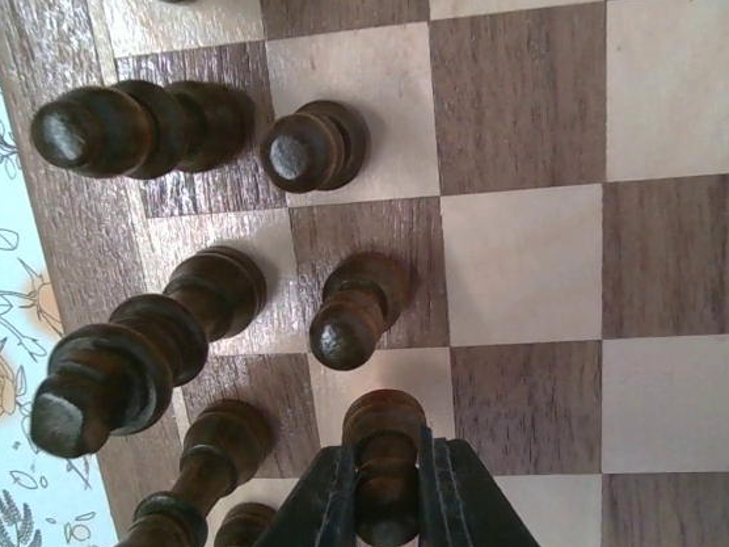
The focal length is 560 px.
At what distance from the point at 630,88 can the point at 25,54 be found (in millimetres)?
112

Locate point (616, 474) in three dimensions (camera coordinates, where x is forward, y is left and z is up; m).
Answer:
(0.116, -0.053, -0.042)

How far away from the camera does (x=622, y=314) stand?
10.6 cm

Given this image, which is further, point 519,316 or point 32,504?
point 32,504

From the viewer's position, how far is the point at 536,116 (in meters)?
0.099

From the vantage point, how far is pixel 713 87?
0.093 meters

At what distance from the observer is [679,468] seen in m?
0.113

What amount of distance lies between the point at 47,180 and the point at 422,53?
7.9 centimetres

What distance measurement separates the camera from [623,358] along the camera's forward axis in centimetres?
10.9

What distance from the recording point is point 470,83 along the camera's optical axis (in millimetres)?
99

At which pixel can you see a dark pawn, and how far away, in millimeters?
(383, 417), 100 millimeters

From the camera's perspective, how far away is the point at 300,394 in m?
0.122

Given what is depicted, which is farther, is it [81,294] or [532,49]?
[81,294]

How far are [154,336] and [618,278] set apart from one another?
0.268 feet

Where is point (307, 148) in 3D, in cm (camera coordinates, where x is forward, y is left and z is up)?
(8.0, 0.8, 1.8)

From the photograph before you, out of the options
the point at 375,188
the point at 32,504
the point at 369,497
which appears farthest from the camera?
the point at 32,504

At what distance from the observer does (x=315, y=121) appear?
81mm

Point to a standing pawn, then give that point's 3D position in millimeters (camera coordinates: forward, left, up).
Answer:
(354, 311), at (90, 1, -6)

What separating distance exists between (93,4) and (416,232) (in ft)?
0.240
